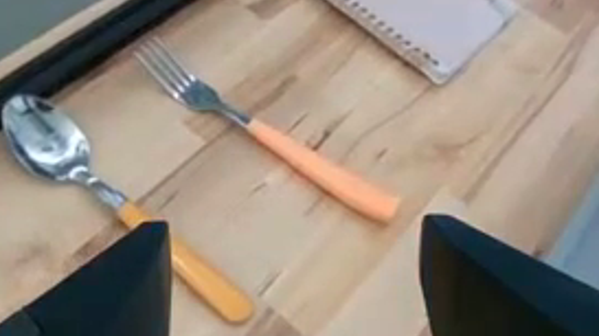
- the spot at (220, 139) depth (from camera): 48cm
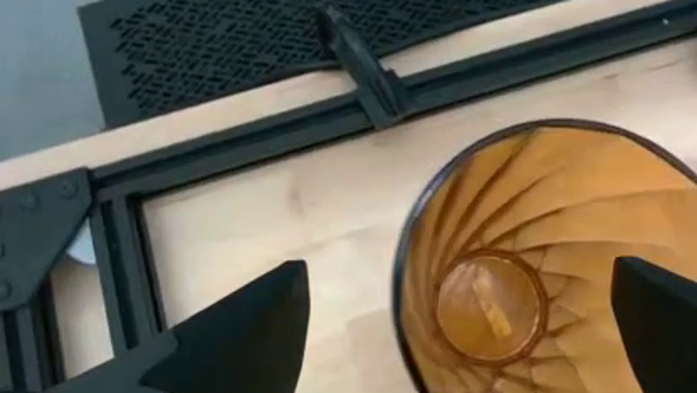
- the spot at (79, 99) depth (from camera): 127cm
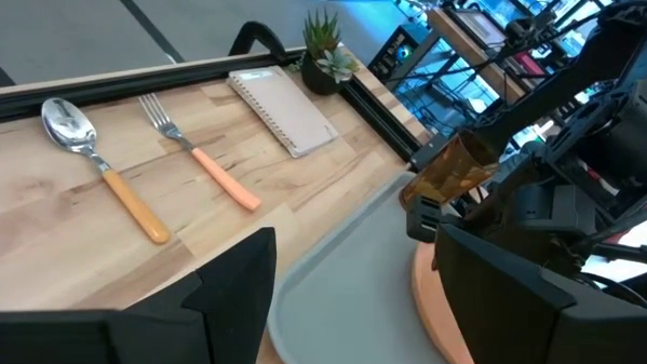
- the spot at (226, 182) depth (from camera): 45cm
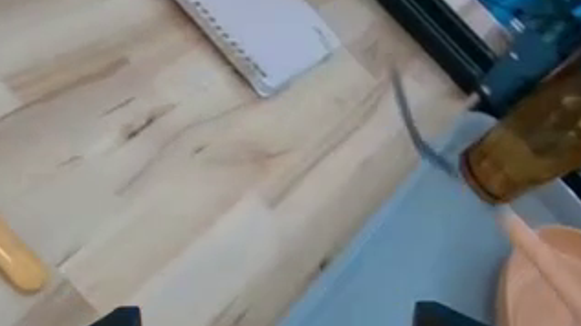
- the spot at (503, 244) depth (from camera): 55cm
